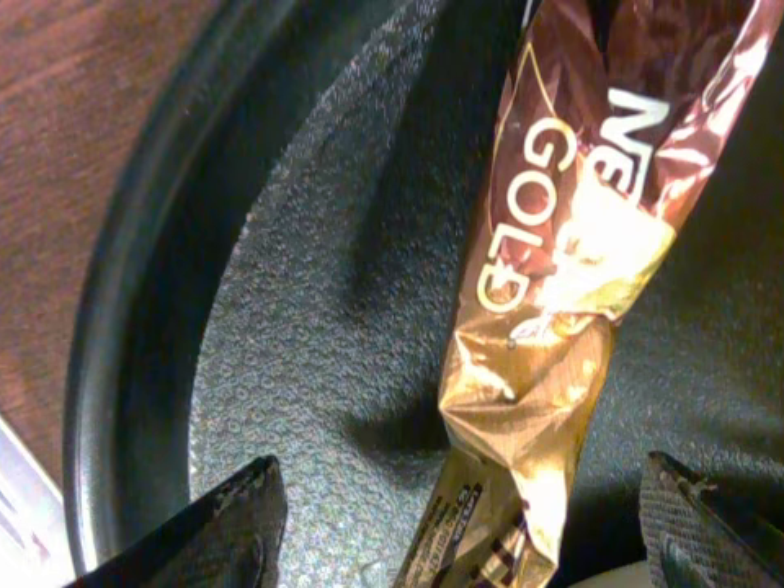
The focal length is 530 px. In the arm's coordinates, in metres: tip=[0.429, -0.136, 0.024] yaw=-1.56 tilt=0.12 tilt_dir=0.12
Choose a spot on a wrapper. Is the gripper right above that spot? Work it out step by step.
Wrapper: pixel (631, 80)
Going straight down, the gripper lands at: (462, 464)
Error right in the picture ~ 0.024 m
Error up in the picture ~ 0.068 m
Picture right, in the arm's axes = (cos(yaw), sin(yaw)) = (cos(-1.56), sin(-1.56)) = (0.011, -1.000)
Picture up, in the arm's axes = (-sin(yaw), cos(yaw)) = (1.000, 0.011)
Move = error right * picture right + error up * picture up = 0.024 * (0.011, -1.000) + 0.068 * (1.000, 0.011) = (0.068, -0.023) m
Goal = tip + move = (0.429, -0.136) + (0.068, -0.023) = (0.497, -0.159) m
Distance to move = sqrt(0.068**2 + (-0.023)**2) = 0.072 m
Lined up (within 0.02 m)? 0.072 >= 0.02, so no
